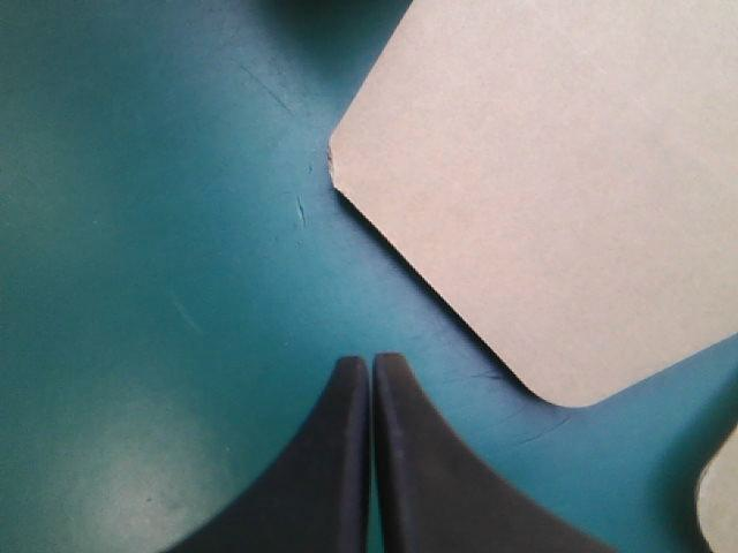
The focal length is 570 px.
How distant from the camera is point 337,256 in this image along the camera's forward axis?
0.204m

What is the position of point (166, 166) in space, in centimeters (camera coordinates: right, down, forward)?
(-7.3, -3.0, 21.1)

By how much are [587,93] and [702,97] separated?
0.042 m

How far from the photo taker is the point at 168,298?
0.202 meters

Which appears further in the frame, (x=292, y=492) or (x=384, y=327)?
(x=384, y=327)

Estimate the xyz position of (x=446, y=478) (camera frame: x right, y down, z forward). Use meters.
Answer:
(0.010, 0.029, 0.073)

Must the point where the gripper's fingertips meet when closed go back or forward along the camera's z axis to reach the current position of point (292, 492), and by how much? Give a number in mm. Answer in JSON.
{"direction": "back", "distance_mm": 49}

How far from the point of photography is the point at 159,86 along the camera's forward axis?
8.55 inches

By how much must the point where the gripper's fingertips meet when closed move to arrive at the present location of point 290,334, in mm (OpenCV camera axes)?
(-28, -1, 79)

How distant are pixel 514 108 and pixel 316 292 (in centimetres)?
10.0

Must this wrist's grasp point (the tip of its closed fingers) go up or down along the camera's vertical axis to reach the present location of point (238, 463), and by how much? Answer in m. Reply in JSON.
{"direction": "down", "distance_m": 0.040}

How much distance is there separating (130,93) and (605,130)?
177mm

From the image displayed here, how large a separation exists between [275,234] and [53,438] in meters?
0.100

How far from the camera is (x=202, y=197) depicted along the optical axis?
20.9 cm

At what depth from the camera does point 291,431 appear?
193 mm

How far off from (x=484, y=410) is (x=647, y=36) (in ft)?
0.500

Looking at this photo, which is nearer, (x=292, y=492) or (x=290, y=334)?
(x=292, y=492)

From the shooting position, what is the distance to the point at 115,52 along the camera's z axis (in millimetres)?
220

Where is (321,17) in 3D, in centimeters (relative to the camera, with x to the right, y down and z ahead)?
(-1.7, -8.9, 22.2)

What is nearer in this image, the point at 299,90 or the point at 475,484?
the point at 475,484

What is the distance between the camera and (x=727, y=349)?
0.641ft

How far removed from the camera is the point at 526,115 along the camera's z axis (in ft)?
0.695

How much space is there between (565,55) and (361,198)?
3.74 inches

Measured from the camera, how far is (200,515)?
18.8 centimetres

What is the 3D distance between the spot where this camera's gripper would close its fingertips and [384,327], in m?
0.079
